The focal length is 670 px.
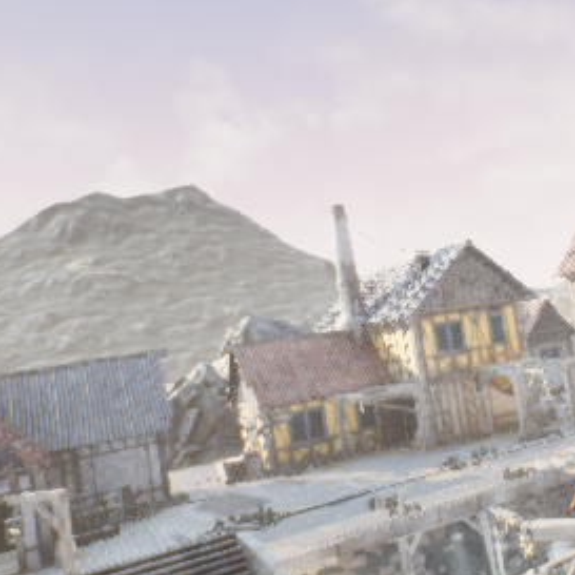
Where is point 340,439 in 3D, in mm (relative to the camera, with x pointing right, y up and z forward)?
(2606, -6996, 31123)

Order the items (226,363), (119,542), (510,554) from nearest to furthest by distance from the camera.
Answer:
(510,554) < (119,542) < (226,363)

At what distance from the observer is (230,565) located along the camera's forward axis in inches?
820

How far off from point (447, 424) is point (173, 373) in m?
53.4

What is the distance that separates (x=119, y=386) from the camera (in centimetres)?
2914

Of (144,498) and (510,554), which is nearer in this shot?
(510,554)

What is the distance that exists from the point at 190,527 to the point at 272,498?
330cm

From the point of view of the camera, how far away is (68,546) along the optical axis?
54.9ft

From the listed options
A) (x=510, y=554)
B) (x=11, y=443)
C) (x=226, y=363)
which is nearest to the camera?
(x=510, y=554)

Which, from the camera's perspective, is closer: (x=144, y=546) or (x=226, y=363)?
(x=144, y=546)

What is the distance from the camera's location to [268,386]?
30.8 m

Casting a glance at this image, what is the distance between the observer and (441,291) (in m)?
29.8

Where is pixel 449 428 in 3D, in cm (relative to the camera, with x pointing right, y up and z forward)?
(736, -637, 2942)

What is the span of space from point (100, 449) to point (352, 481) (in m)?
9.84

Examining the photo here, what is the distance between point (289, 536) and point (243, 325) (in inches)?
840

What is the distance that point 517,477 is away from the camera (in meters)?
21.1

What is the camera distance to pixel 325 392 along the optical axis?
30886 millimetres

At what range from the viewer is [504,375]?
30.2 metres

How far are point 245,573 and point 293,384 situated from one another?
11601 millimetres

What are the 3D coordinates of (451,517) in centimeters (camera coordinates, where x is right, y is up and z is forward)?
(493, -684, 1945)

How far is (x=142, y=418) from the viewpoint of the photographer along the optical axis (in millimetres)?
28104

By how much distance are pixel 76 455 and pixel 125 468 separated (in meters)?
1.82

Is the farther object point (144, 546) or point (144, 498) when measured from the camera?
point (144, 498)
